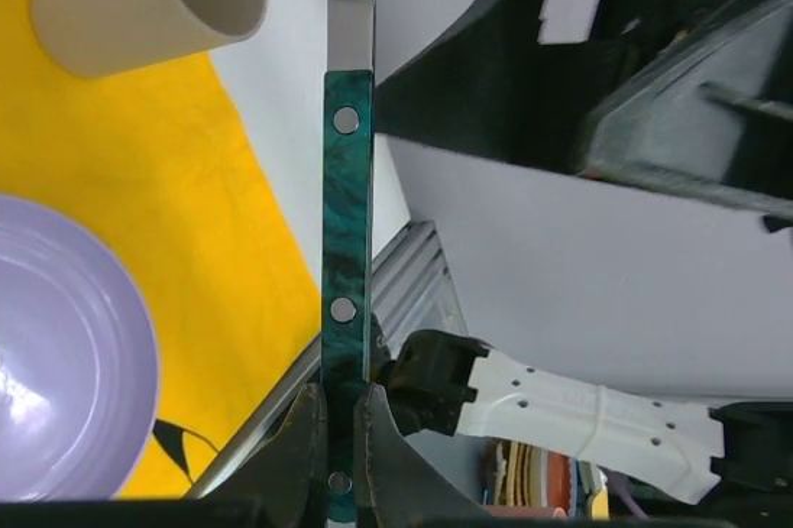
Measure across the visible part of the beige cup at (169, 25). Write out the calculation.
Actual span ≈ 13.9 cm
Edges: (34, 25), (261, 25)
Apparent span = 261 - 34 = 227 px
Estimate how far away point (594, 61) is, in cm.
21.1
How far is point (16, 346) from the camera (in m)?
0.324
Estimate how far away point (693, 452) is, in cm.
42.7
